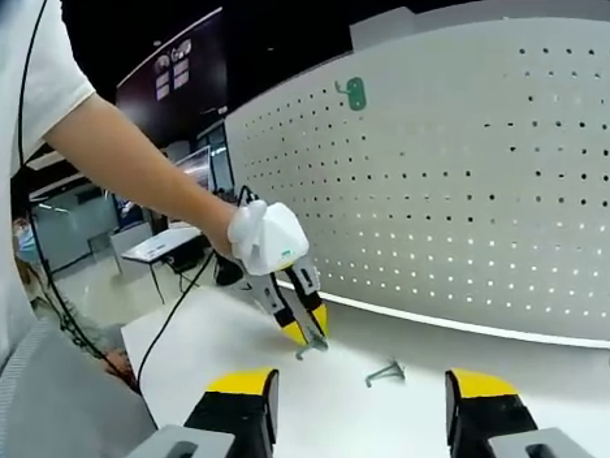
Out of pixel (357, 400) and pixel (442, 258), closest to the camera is pixel (357, 400).
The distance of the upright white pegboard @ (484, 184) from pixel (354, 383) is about 26 centimetres.
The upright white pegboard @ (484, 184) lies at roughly 24 centimetres from the camera.
